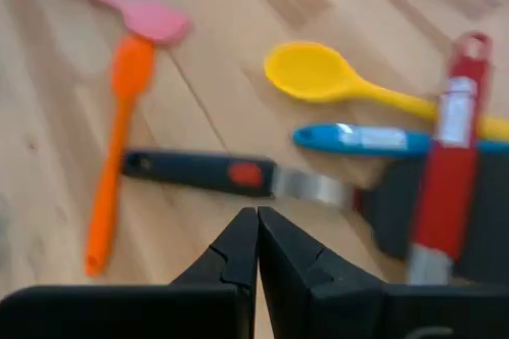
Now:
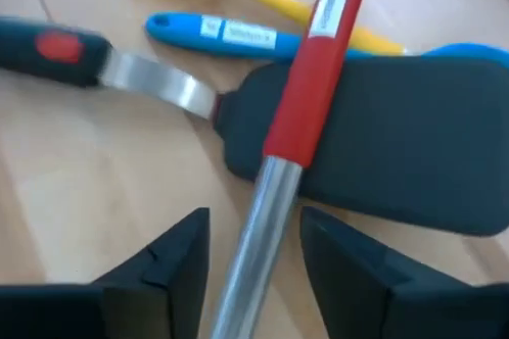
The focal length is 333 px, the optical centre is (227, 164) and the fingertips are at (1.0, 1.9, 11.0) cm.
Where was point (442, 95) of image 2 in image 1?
out of view
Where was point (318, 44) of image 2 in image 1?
[452, 153]
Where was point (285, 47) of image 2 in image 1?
[415, 144]
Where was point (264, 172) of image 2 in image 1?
[415, 256]
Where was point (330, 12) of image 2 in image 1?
[458, 122]
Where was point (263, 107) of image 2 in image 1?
[404, 201]
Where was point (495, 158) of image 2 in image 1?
out of view
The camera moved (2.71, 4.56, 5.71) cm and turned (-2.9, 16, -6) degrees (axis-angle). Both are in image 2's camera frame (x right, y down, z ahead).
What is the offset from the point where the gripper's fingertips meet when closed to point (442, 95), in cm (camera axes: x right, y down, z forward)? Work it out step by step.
In image 1: out of view, so can't triangulate
Depth by eye ≈ 13.5 cm
Right of the camera = (x − centre x) × depth ÷ focal length = (442 − 227) × 13.5 ÷ 333 = 8.7 cm
Down from the camera = (y − centre y) × depth ÷ focal length = (95 − 164) × 13.5 ÷ 333 = -2.8 cm
From the fingertips = (right, down, depth) − fingertips = (8.7, -2.8, 13.5) − (1.0, 1.9, 11.0) = (7.7, -4.7, 2.5) cm
Between the fingers? no
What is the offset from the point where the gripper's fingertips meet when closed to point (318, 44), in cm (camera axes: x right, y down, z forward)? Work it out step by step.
In image 1: (452, 153)
Lens distortion: small
Without the rotation = (452, 153) rotated by (2.9, -16, 6) degrees = (337, 155)
Shift in y = 155 − 44 = 111 px
Pixels from centre = 155 − 164 = -9 px
Depth = (focal length × move down − pixels from centre × move ahead) ÷ shift = (333 × 4.56 − (-9) × 5.71) ÷ 111 = (1518.48 − (-51.39)) ÷ 111 = 1569.87 ÷ 111 = 14.1 cm
Right of the camera = (x − centre x) × depth ÷ focal length = (318 − 227) × 14.1 ÷ 333 = 3.9 cm
Down from the camera = (y − centre y) × depth ÷ focal length = (44 − 164) × 14.1 ÷ 333 = -5.1 cm
From the fingertips = (right, down, depth) − fingertips = (3.9, -5.1, 14.1) − (1.0, 1.9, 11.0) = (2.9, -7.0, 3.1) cm
Between the fingers? no
